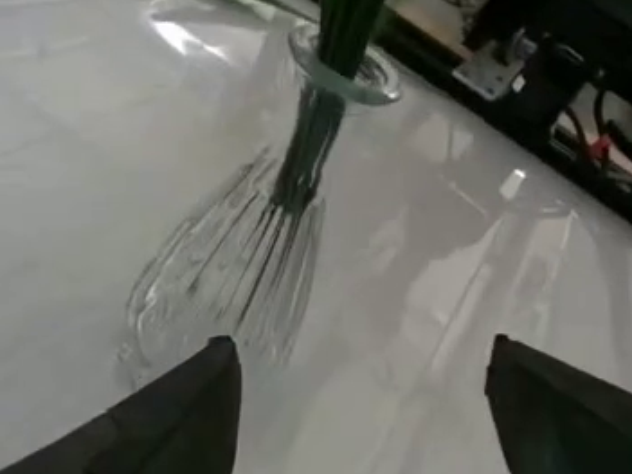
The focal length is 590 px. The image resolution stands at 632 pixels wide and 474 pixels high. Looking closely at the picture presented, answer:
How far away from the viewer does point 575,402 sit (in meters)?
0.077

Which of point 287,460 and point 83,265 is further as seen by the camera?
point 83,265

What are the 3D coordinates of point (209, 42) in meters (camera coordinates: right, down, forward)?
(-0.083, -0.152, 0.462)

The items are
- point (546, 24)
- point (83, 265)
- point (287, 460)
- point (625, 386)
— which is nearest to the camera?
point (287, 460)

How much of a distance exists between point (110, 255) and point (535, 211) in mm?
365

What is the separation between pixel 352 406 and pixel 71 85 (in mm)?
248

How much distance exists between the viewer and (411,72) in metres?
0.602

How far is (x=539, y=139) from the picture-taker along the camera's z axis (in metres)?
0.580

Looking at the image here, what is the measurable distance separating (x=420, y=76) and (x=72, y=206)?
0.418m

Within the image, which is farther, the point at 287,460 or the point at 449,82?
the point at 449,82

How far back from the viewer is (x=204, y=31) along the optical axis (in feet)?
1.546

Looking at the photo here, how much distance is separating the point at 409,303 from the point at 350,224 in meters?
0.065

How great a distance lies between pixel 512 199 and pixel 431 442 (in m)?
0.283

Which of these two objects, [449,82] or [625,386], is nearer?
[625,386]

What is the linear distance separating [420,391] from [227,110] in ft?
0.749

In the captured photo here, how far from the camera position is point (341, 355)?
28.9cm

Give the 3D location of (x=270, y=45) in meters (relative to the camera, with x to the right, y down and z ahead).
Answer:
(-0.038, -0.162, 0.504)

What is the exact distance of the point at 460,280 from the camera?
0.380 meters

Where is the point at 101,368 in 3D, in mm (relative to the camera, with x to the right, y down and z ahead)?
(-86, 53, 231)

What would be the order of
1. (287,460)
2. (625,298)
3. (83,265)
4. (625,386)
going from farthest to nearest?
1. (625,298)
2. (625,386)
3. (83,265)
4. (287,460)

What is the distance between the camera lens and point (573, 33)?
0.504m

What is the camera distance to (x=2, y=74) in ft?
1.085

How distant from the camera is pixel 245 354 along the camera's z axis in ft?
0.871
